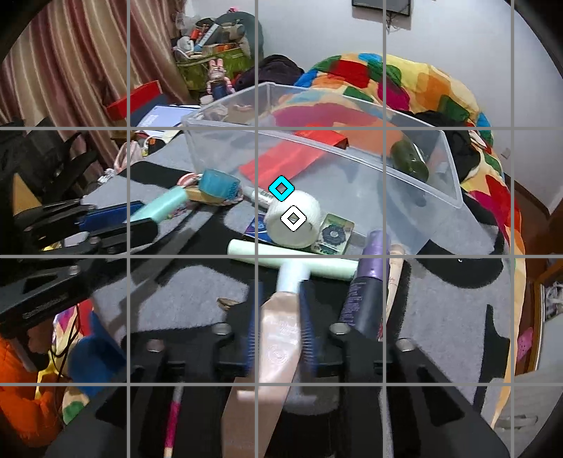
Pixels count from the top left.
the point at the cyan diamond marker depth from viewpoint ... 0.194 metres.
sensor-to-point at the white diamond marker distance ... 0.142 metres.
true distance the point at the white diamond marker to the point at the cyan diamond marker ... 0.061 metres.
